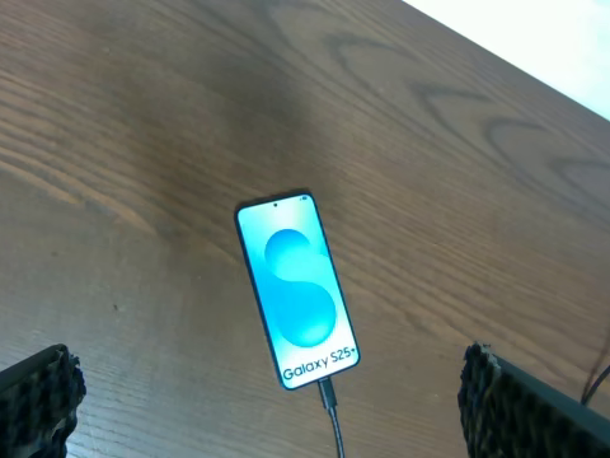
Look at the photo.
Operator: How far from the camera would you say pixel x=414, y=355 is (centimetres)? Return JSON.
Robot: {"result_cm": 39.3}
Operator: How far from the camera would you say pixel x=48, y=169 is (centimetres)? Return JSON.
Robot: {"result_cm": 30.5}
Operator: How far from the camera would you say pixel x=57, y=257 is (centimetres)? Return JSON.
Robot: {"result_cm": 29.6}
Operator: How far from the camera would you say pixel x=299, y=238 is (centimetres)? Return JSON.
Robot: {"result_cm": 36.6}
